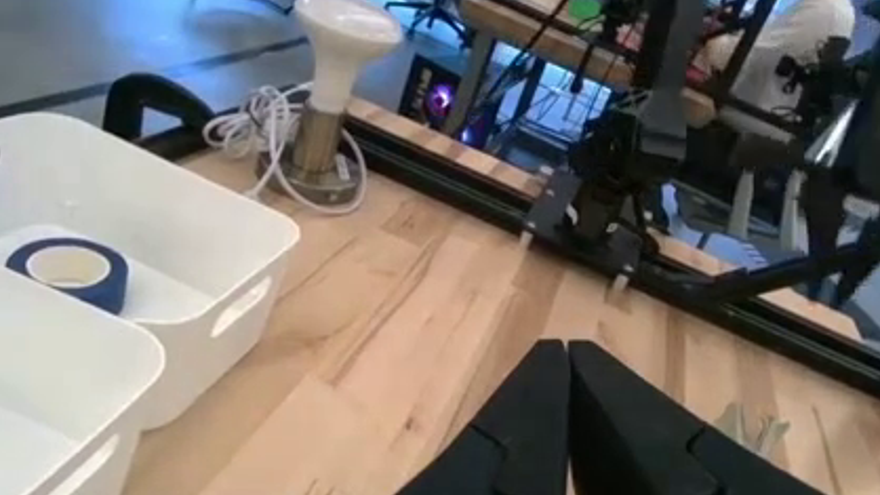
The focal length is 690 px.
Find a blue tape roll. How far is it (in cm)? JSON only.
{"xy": [68, 264], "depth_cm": 40.0}
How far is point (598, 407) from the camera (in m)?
0.08
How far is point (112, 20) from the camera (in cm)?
301.3
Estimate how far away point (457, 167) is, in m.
0.78
